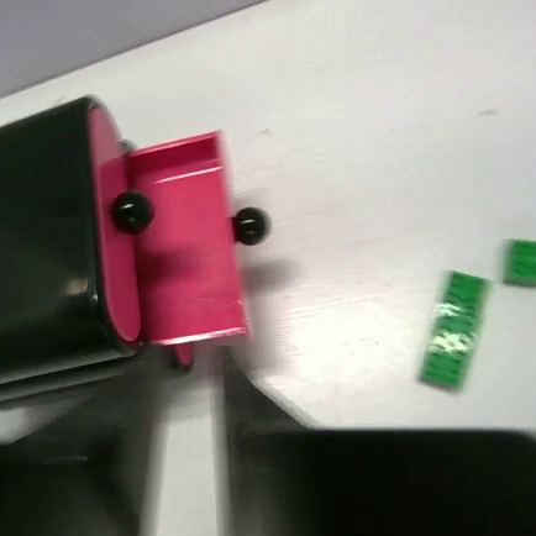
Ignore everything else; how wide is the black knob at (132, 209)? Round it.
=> The estimated width of the black knob at (132, 209) is 3 cm.
